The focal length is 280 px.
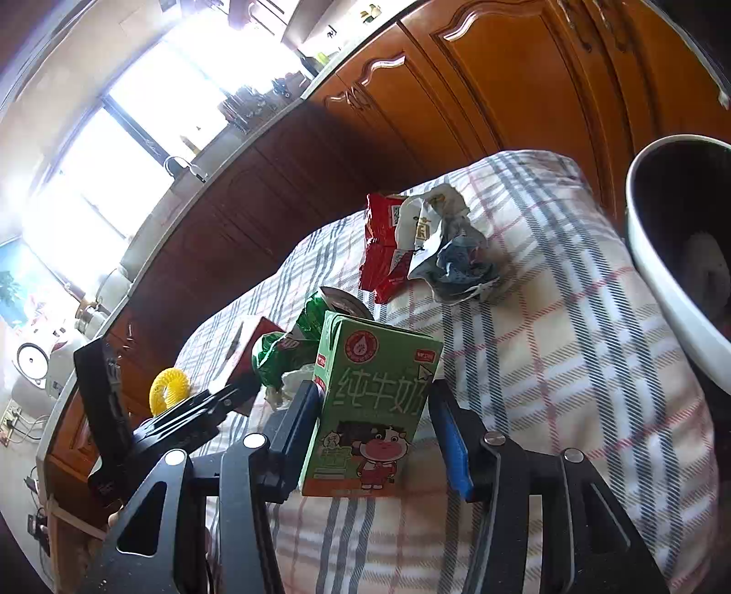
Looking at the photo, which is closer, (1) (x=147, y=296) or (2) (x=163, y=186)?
(1) (x=147, y=296)

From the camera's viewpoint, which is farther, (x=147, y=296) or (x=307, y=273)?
(x=147, y=296)

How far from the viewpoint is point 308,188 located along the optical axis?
4.394 ft

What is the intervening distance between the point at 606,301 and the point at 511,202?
0.107 m

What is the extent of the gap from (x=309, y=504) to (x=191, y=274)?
146.4cm

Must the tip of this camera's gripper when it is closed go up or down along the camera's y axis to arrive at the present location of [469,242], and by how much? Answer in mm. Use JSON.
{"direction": "up", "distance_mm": 76}

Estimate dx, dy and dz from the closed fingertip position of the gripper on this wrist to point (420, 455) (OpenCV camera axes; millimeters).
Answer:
(24, 37, 2)

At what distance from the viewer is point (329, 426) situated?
0.108 meters

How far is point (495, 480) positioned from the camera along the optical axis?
0.060m

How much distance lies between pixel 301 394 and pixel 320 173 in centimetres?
145.8

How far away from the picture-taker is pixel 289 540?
0.138 meters

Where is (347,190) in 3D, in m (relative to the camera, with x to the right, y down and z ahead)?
(-0.131, -0.672, 1.427)

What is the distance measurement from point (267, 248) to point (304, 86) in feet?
3.544

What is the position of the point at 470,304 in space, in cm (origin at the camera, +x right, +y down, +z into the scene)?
(6.2, -0.6, 17.1)

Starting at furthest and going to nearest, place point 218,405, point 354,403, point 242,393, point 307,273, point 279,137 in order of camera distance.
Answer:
point 279,137 > point 307,273 > point 242,393 > point 218,405 > point 354,403

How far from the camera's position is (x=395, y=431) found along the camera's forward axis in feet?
0.378

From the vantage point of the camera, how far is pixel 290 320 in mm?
306

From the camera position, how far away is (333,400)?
10.7 cm

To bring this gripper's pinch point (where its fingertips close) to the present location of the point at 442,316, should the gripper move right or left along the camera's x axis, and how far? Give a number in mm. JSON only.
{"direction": "right", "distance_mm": 45}

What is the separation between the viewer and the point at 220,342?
1.402ft

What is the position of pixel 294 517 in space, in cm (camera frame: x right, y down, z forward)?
(-5.2, 13.7, 14.9)

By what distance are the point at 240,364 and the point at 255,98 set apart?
180.5cm

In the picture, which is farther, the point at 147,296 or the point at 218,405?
the point at 147,296

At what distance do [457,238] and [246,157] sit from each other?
1396 millimetres

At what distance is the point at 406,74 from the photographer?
59.1 cm

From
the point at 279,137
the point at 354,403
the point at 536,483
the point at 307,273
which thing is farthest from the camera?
the point at 279,137

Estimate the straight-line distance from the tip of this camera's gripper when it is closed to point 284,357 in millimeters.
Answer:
71
